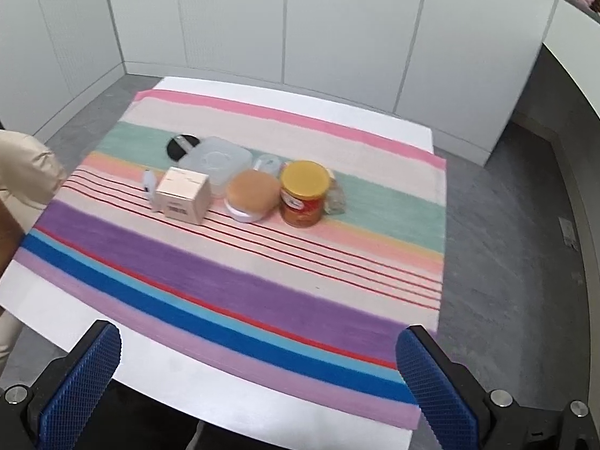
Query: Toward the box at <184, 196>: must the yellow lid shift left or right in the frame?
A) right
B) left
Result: B
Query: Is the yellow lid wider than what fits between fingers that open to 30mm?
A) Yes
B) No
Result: A
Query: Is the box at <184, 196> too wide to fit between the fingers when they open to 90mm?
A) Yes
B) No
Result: B
